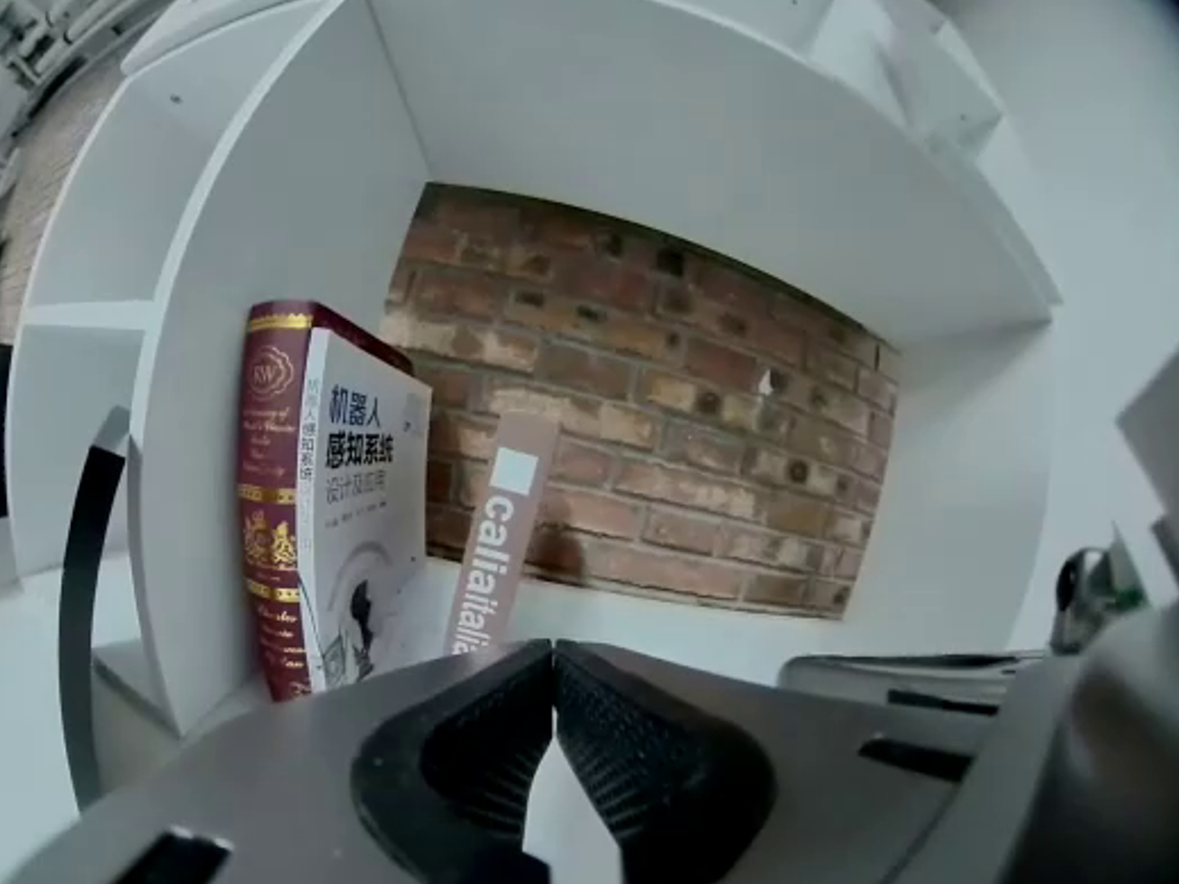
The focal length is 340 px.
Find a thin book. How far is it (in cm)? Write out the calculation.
Location: (494, 548)
Edges: (472, 529), (527, 543)
Apparent size = sqrt((527 - 472)**2 + (543 - 529)**2) = 57 px
Physical size ~ 2.9 cm
Distance from the camera = focal length * physical size / apparent size = 340 * 2.9 / 57 = 17.3 cm
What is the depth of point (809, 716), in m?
0.05
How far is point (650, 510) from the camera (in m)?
0.44
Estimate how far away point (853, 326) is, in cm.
42.7
